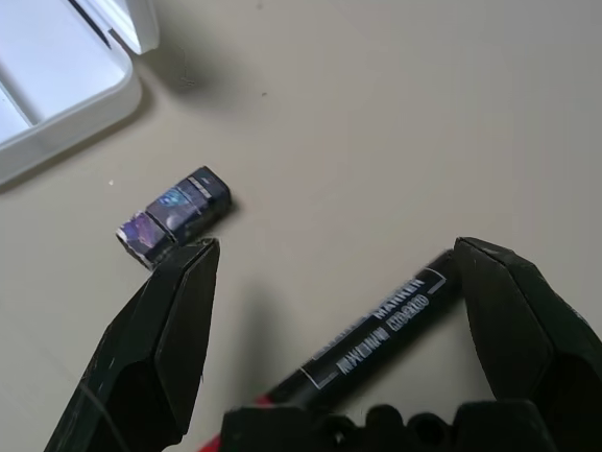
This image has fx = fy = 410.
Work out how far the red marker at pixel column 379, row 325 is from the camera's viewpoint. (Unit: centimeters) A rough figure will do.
14
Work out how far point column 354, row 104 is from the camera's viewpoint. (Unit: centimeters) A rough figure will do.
20
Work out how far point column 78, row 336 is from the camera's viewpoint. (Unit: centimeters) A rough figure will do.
14
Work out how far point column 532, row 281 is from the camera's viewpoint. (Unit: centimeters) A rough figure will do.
9
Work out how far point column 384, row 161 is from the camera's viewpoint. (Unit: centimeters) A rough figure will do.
19
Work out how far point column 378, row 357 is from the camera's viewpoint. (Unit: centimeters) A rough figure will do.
14
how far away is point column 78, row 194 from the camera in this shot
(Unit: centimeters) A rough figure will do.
17
